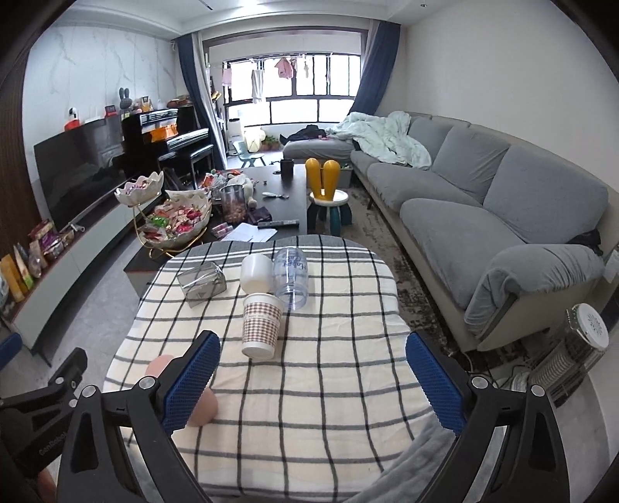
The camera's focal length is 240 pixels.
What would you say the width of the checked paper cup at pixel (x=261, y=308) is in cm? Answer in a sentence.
A grasp on the checked paper cup at pixel (x=261, y=308) requires a jaw opening of about 5.6 centimetres.

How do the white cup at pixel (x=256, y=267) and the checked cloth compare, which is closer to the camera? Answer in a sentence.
The nearer to the camera, of the white cup at pixel (x=256, y=267) and the checked cloth, is the checked cloth.

